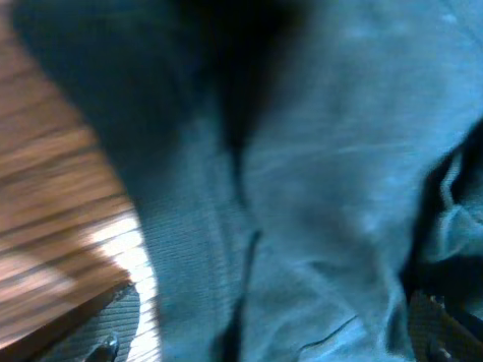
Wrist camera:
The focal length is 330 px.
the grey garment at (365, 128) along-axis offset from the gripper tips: 2.5 centimetres
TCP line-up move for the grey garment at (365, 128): 2.8 centimetres right, then 4.4 centimetres up
